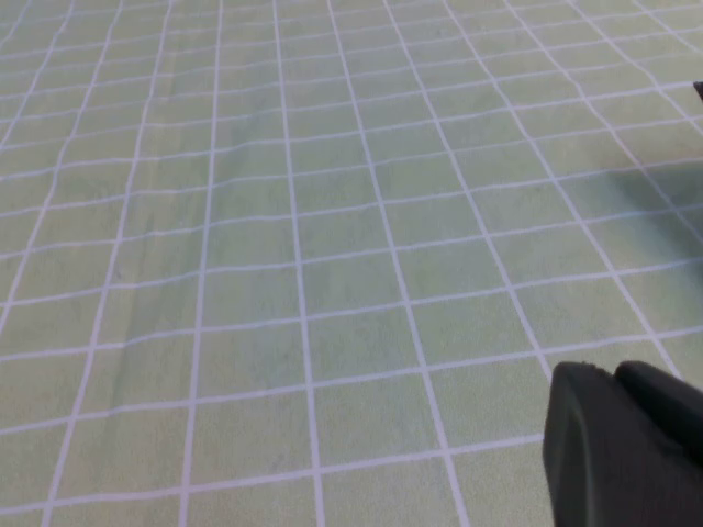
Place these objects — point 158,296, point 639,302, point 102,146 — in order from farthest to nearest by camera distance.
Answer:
1. point 102,146
2. point 158,296
3. point 639,302

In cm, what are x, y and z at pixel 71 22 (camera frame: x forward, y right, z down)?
(62.5, -25.7, -23.4)

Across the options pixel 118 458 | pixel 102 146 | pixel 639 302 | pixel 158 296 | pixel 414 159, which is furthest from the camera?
pixel 102 146

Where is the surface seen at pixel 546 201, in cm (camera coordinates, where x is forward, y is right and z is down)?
(34.9, 10.4, -3.7)

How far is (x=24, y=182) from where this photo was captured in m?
0.420

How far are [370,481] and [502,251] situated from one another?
13.7cm

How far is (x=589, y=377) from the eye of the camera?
4.07 inches

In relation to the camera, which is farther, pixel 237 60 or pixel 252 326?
pixel 237 60

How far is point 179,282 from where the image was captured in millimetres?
333

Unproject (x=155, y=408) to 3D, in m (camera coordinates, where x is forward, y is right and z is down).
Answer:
(0.274, -0.079, 0.056)

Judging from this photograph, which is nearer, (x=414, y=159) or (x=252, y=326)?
(x=252, y=326)

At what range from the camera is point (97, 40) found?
1.921 ft

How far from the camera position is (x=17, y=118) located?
0.488 meters

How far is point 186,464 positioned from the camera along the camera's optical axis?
0.828 ft

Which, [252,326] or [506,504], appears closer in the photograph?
[506,504]

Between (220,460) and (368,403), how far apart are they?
61mm

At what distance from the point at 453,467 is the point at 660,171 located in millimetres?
214

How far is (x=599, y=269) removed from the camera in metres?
0.307

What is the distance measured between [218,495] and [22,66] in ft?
1.525

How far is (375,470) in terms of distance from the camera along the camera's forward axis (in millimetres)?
242

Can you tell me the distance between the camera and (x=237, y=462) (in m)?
0.251

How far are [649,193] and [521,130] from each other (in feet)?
0.298

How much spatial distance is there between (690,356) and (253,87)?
0.347 metres
